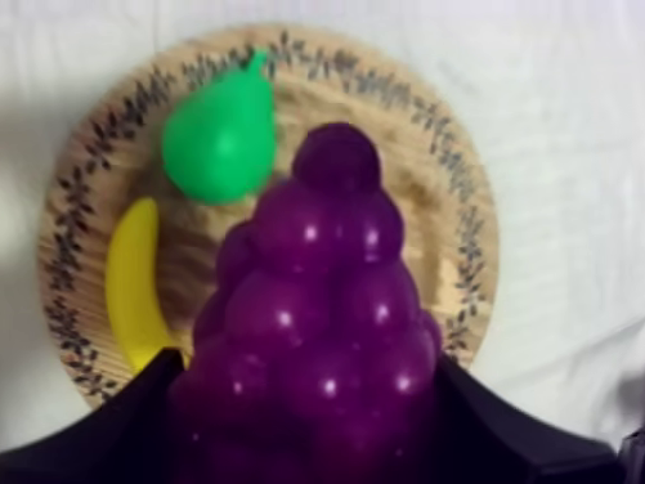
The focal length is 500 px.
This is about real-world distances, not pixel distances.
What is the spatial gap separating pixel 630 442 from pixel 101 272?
546mm

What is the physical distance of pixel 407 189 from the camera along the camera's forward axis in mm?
347

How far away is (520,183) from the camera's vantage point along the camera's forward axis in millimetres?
376

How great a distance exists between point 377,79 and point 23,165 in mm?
247

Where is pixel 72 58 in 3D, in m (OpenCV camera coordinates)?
(-0.165, -0.124, 0.286)

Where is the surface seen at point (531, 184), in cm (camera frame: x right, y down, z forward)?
(17.0, -4.6, 37.8)

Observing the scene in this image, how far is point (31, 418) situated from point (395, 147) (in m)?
0.333

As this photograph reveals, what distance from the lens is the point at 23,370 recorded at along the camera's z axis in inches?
11.91

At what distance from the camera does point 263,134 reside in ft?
0.877

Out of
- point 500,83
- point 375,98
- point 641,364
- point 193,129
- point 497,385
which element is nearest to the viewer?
point 193,129

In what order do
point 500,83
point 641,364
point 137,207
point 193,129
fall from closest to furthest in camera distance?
point 193,129
point 137,207
point 500,83
point 641,364

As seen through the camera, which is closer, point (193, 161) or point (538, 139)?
point (193, 161)

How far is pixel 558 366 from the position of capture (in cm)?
40.8

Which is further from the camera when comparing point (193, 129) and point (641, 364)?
point (641, 364)

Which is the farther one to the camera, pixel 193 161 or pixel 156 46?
pixel 156 46

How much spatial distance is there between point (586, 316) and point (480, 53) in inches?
9.87

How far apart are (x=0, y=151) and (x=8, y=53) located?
69 mm

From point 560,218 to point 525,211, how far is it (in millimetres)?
40

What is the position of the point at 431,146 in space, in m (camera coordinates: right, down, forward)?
(0.078, -0.068, 0.343)

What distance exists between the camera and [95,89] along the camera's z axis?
29.3 cm

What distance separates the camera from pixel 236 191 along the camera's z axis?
273 millimetres

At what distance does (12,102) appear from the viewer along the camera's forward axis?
279 millimetres

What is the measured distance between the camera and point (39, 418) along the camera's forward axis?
0.308 metres
